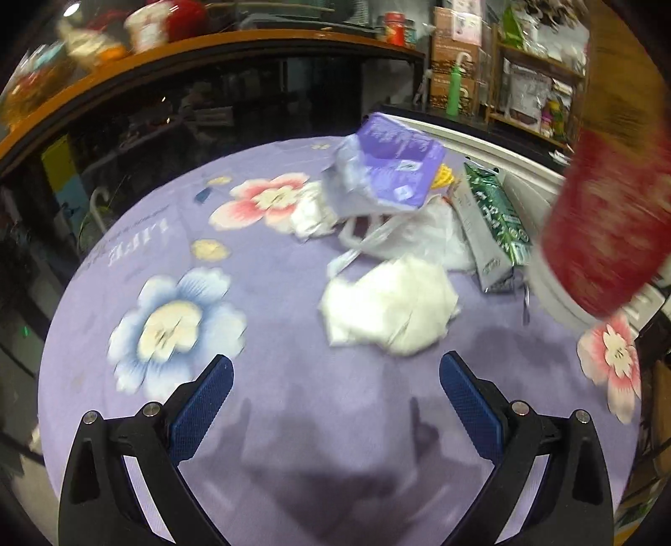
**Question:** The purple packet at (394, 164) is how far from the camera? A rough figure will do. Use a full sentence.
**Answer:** Looking through the camera, the purple packet at (394, 164) is about 213mm away.

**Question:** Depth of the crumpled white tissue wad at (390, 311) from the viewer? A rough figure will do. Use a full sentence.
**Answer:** The distance from the camera to the crumpled white tissue wad at (390, 311) is 165mm.

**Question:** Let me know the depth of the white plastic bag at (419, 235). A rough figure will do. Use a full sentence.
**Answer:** The camera is separated from the white plastic bag at (419, 235) by 207mm.

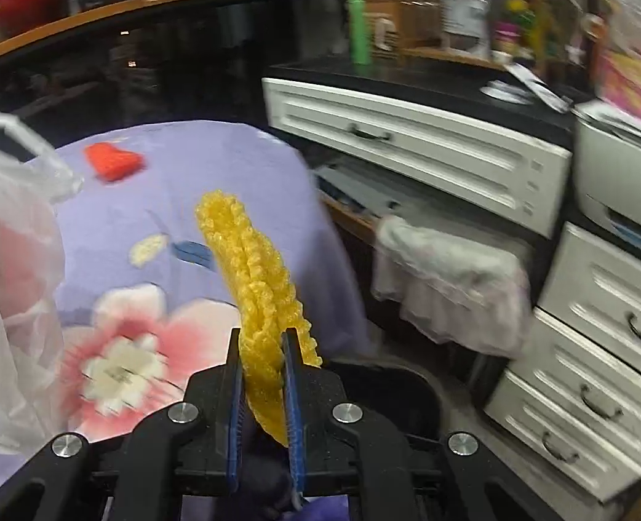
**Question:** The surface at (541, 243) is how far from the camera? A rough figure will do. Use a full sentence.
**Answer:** Looking through the camera, the surface at (541, 243) is about 561mm away.

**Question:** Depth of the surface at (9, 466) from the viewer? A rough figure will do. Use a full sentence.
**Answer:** The distance from the camera to the surface at (9, 466) is 145mm.

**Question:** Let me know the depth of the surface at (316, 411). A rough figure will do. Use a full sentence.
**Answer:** The camera is separated from the surface at (316, 411) by 83mm.

